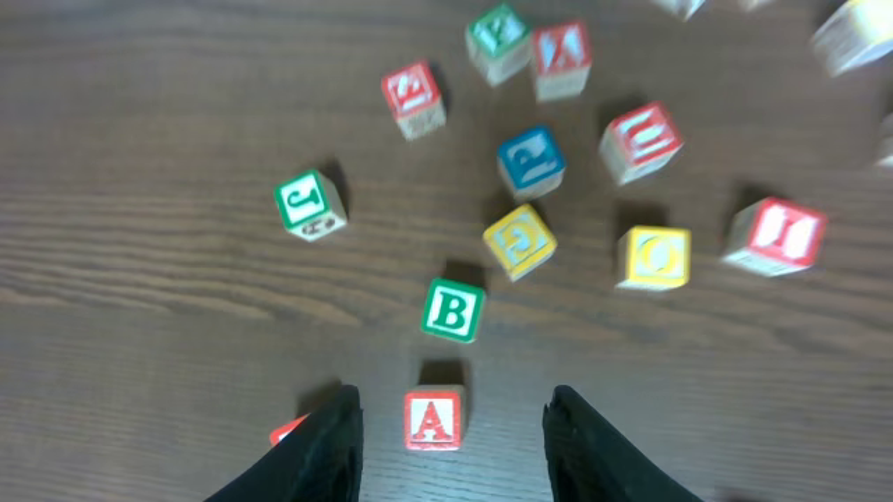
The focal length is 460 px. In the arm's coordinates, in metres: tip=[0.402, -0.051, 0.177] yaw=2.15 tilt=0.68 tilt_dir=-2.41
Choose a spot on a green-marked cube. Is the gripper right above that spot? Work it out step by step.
Green-marked cube: pixel (454, 306)
Where the gripper would land: (482, 372)
Error right in the picture: about -0.014 m
Error up in the picture: about 0.037 m
Picture right, in the arm's axes = (cos(yaw), sin(yaw)) = (cos(2.15), sin(2.15)) = (-0.547, 0.837)
Picture up, in the arm's axes = (-sin(yaw), cos(yaw)) = (-0.837, -0.547)
Move = error right * picture right + error up * picture up = -0.014 * (-0.547, 0.837) + 0.037 * (-0.837, -0.547) = (-0.023, -0.032) m
Goal = tip + move = (0.402, -0.051) + (-0.023, -0.032) = (0.379, -0.083) m
Distance to move = sqrt((-0.023)^2 + (-0.032)^2) = 0.039 m
Lined up (within 0.02 m)? 0.039 >= 0.02, so no
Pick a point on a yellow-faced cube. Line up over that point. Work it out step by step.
Yellow-faced cube: pixel (519, 239)
Where the gripper would land: (482, 372)
Error right in the picture: about 0.022 m
Error up in the picture: about 0.073 m
Picture right, in the arm's axes = (cos(yaw), sin(yaw)) = (cos(2.15), sin(2.15)) = (-0.547, 0.837)
Picture up, in the arm's axes = (-sin(yaw), cos(yaw)) = (-0.837, -0.547)
Move = error right * picture right + error up * picture up = 0.022 * (-0.547, 0.837) + 0.073 * (-0.837, -0.547) = (-0.073, -0.022) m
Goal = tip + move = (0.402, -0.051) + (-0.073, -0.022) = (0.329, -0.073) m
Distance to move = sqrt((-0.073)^2 + (-0.022)^2) = 0.076 m
Lined up before moving (within 0.02 m)? 0.076 >= 0.02, so no
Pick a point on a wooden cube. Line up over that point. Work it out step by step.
Wooden cube: pixel (776, 232)
Where the gripper would land: (482, 372)
Error right in the picture: about 0.154 m
Error up in the picture: about 0.073 m
Picture right, in the arm's axes = (cos(yaw), sin(yaw)) = (cos(2.15), sin(2.15)) = (-0.547, 0.837)
Picture up, in the arm's axes = (-sin(yaw), cos(yaw)) = (-0.837, -0.547)
Move = error right * picture right + error up * picture up = 0.154 * (-0.547, 0.837) + 0.073 * (-0.837, -0.547) = (-0.145, 0.089) m
Goal = tip + move = (0.402, -0.051) + (-0.145, 0.089) = (0.257, 0.038) m
Distance to move = sqrt((-0.145)^2 + 0.089^2) = 0.170 m
Lined up before moving (within 0.02 m)? 0.170 >= 0.02, so no
